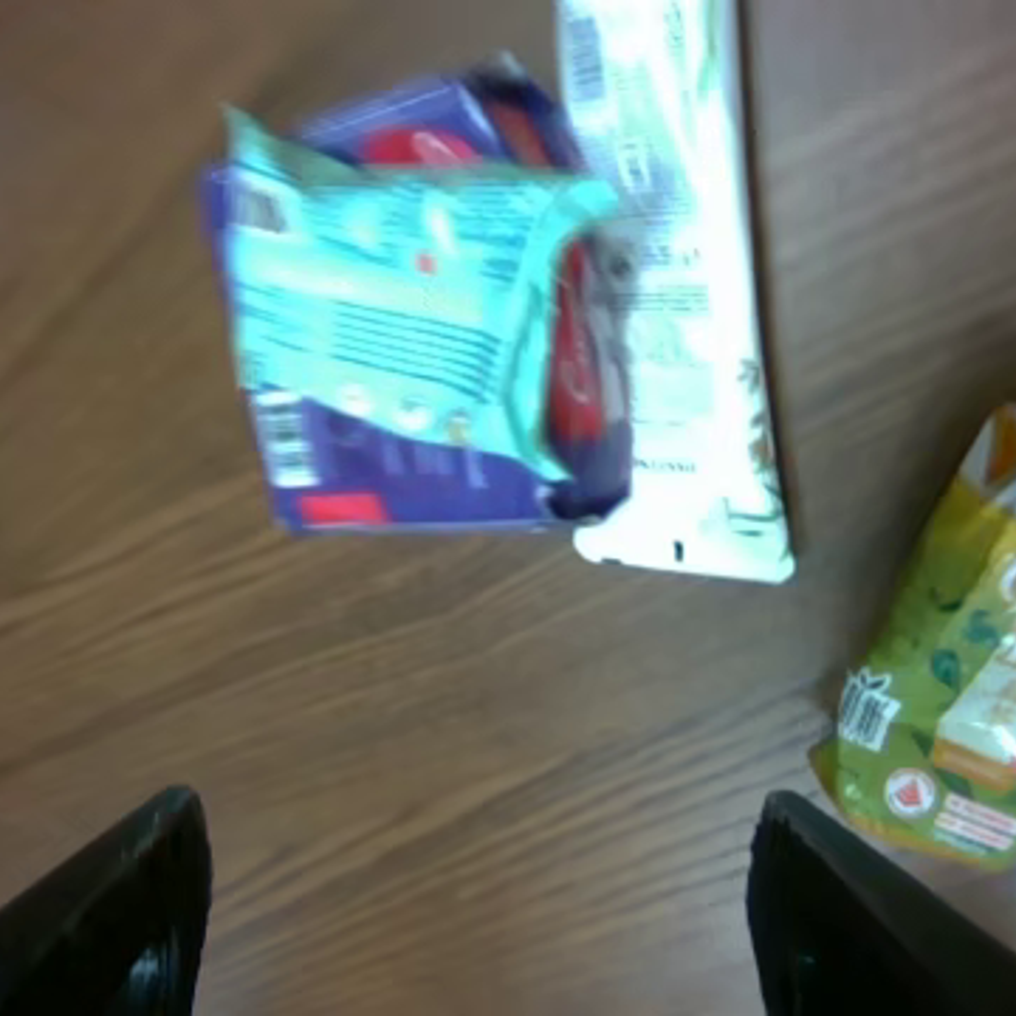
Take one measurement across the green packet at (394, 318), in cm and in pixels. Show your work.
Actual size ≈ 7.2 cm
Opposite edges: (375, 424), (423, 166)
Size in the image = √((423 - 375)² + (424 - 166)²) = 262 px
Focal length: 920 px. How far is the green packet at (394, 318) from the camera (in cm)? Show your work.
Distance from the camera = focal length · actual size / size in the image = 920 · 7.2 / 262 = 25.3 cm
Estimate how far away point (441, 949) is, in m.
0.40
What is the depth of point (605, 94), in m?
0.26
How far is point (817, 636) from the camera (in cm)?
31.3
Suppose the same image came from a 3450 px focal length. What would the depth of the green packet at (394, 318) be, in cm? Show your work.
Distance from the camera = focal length · actual size / size in the image = 3450 · 7.2 / 262 = 94.8 cm
